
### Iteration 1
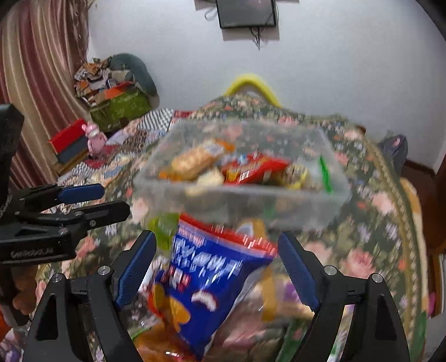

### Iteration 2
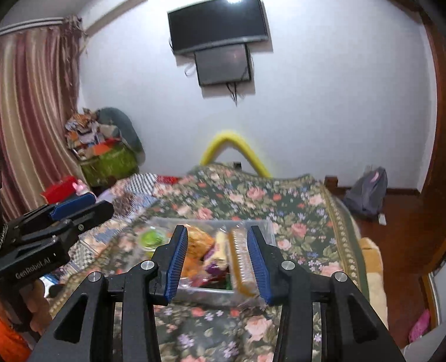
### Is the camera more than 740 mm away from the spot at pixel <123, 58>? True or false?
True.

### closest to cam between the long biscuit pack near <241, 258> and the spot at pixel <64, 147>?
The long biscuit pack near <241, 258>.

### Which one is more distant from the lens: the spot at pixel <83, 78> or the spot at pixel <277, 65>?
The spot at pixel <83, 78>.

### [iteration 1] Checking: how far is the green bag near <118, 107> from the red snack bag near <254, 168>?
1496 mm.

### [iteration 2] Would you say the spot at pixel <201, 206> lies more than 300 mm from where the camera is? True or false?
True.

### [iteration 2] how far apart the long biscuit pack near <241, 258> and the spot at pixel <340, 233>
300 mm.

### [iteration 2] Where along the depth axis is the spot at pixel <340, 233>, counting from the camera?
369 mm.

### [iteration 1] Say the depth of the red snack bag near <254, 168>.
215 mm.

